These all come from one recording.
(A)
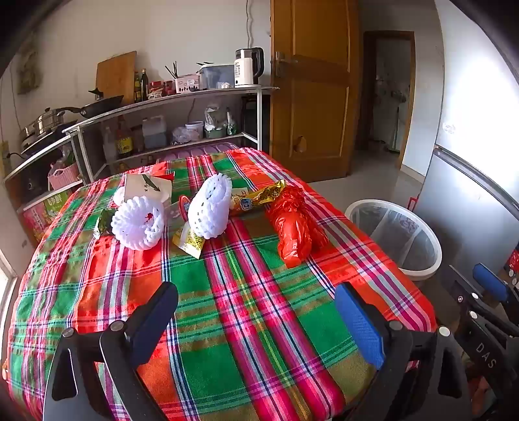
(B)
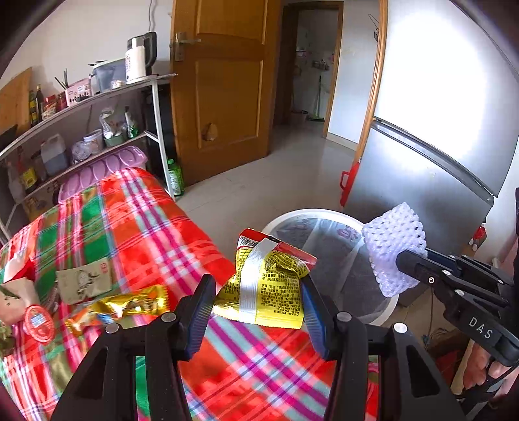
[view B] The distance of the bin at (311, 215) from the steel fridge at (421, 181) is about 0.404 metres.
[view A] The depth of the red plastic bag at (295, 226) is 0.209 metres.
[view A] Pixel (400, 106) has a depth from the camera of 2.393 metres.
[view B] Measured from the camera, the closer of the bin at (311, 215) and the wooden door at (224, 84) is the bin.
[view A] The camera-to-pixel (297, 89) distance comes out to 1.046 metres.
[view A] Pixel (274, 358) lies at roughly 0.137 metres from the camera.
